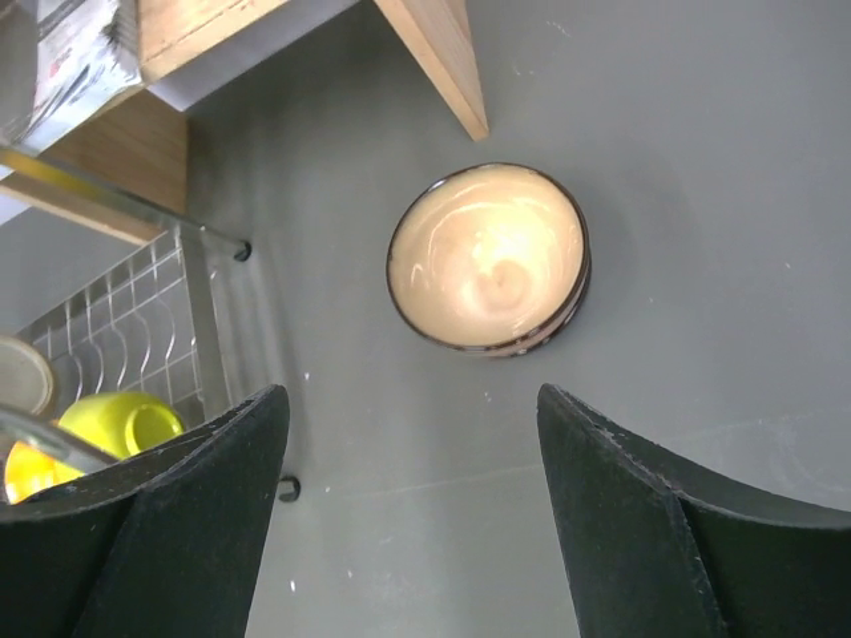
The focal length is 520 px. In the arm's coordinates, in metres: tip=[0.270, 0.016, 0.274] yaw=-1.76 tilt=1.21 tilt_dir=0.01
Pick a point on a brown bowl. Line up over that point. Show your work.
Brown bowl: pixel (488, 255)
Spot straight below the gripper: (580, 443)
Gap right in the image ≈ -0.044 m
Gap up in the image ≈ 0.131 m
Image right, in the arm's axes = (cos(yaw), sin(yaw)) = (cos(-1.76), sin(-1.76)) = (-0.188, -0.982)
Image up, in the arm's axes = (-sin(yaw), cos(yaw)) = (0.982, -0.188)
Move = gap right · image right + gap up · image up = -0.044 · (-0.188, -0.982) + 0.131 · (0.982, -0.188) = (0.137, 0.019) m
Goal = tip + move = (0.270, 0.016) + (0.137, 0.019) = (0.407, 0.035) m
Length of the move = √(0.137² + 0.019²) = 0.138 m
Lined up to begin with (within 0.02 m)? 0.138 ≥ 0.02, so no
